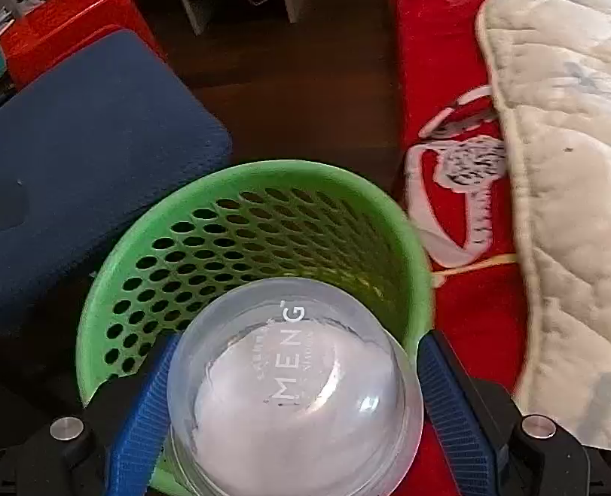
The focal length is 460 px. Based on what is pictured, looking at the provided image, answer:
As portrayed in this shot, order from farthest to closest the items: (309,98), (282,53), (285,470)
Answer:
1. (282,53)
2. (309,98)
3. (285,470)

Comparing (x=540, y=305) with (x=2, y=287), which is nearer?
(x=540, y=305)

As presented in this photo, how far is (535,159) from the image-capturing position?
0.24 metres

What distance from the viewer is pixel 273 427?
0.11 m

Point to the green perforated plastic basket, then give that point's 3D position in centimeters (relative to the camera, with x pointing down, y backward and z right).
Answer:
(149, 267), at (1.8, -39.8, -13.9)

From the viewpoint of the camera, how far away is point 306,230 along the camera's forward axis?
0.42 meters

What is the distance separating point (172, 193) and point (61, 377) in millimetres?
397

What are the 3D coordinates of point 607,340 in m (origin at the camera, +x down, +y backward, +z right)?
(0.042, -0.170, 0.132)

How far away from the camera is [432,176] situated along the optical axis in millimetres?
351

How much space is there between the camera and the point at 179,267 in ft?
1.40

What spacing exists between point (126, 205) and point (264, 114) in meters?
0.81

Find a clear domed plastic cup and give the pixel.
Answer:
(292, 418)

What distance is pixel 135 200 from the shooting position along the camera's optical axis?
417 mm

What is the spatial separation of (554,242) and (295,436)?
0.17 metres

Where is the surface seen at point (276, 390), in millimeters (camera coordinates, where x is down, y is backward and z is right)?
(38, -120, -8)

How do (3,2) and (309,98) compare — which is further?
(3,2)

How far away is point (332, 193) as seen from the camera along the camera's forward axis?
363 mm

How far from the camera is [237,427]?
0.12 m

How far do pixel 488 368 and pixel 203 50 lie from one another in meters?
1.44
